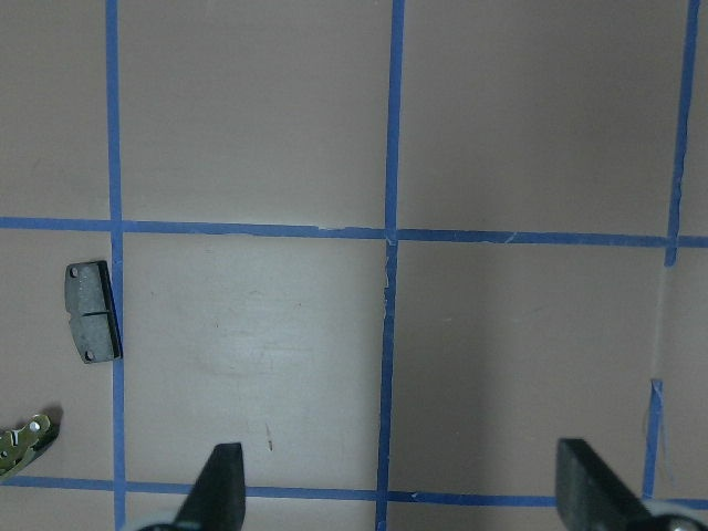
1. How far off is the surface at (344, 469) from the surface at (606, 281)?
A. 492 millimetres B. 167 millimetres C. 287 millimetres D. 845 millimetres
C.
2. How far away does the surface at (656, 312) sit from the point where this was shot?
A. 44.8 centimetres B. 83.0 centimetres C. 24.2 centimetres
A.
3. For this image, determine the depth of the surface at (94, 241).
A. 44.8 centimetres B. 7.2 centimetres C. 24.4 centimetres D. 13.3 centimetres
A.
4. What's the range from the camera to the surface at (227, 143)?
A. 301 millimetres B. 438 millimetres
B.
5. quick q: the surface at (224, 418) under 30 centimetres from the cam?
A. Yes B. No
B.
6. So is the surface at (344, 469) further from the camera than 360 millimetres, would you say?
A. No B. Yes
B.
